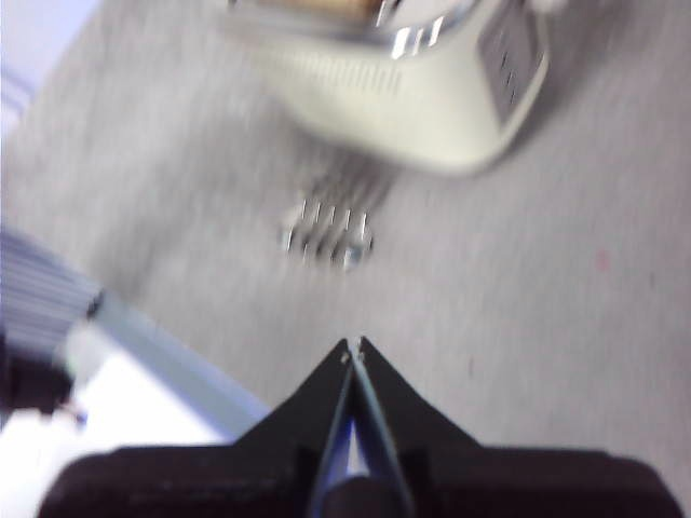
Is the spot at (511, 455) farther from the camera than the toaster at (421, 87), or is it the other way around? The toaster at (421, 87).
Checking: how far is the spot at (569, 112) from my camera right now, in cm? 43.0 cm.
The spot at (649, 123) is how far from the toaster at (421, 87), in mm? 204 mm.
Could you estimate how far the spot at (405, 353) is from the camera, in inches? 16.6 in.
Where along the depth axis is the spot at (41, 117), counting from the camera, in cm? 80.9 cm.
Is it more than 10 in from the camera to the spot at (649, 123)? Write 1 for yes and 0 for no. 1
